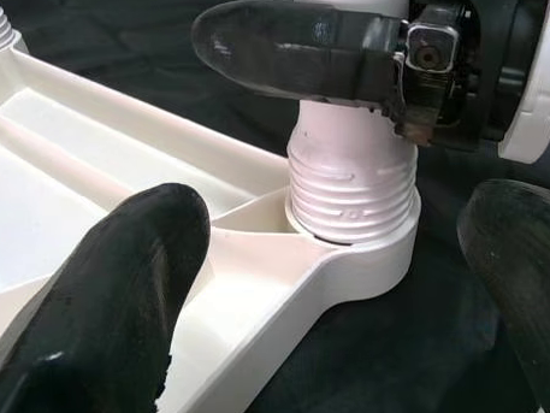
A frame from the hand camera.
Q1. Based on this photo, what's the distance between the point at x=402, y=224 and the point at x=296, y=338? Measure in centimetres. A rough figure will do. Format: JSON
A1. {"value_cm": 6}

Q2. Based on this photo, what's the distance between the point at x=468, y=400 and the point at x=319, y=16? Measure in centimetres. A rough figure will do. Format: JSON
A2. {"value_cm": 15}

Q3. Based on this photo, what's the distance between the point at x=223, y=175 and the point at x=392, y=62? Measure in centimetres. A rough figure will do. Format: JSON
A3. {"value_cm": 15}

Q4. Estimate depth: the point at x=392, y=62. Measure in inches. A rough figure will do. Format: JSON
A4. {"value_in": 5}

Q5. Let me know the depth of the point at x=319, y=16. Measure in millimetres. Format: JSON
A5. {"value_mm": 123}

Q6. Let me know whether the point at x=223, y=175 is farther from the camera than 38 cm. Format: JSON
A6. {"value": false}

